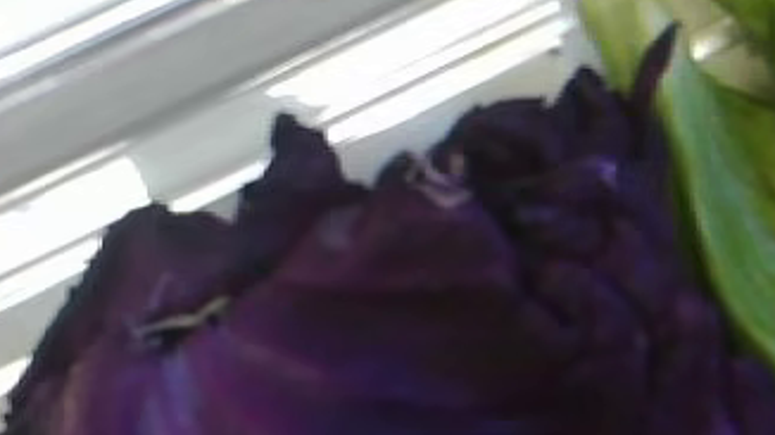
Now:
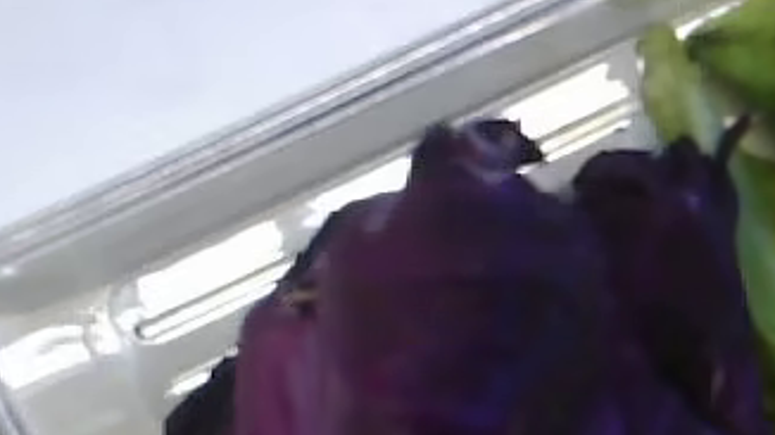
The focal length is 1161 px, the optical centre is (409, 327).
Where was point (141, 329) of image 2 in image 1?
out of view
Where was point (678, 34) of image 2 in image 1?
out of view
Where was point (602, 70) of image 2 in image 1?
out of view
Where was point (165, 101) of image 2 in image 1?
out of view
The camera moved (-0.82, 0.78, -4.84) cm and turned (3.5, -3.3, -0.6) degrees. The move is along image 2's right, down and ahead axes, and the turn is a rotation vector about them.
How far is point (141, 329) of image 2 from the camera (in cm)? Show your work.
Match in image 1: out of view, so can't triangulate
Depth by eye: about 20.1 cm
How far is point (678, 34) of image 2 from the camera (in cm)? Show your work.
Match in image 1: out of view, so can't triangulate
Depth by eye: about 20.1 cm
